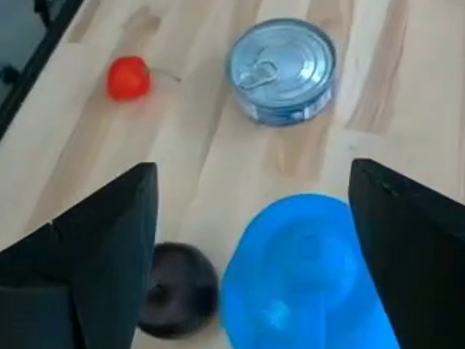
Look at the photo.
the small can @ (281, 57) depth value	37.1cm
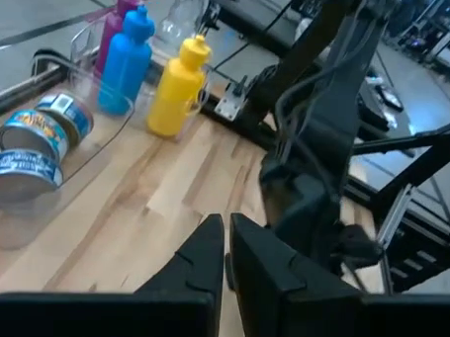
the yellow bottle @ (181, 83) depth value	55.1cm
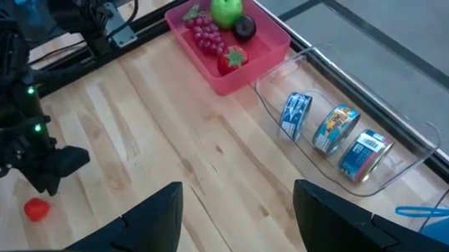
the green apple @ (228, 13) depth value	62.1cm
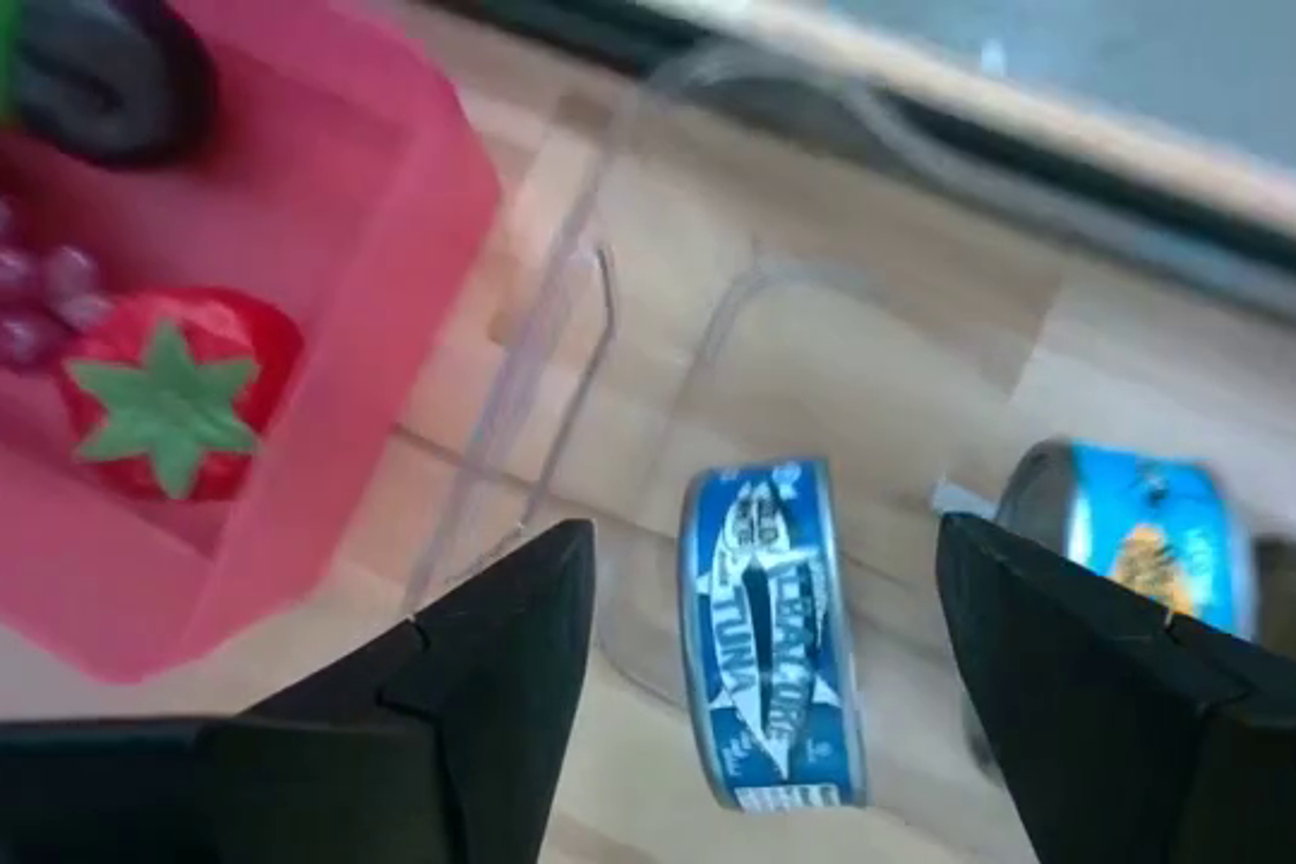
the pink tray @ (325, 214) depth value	26.4cm
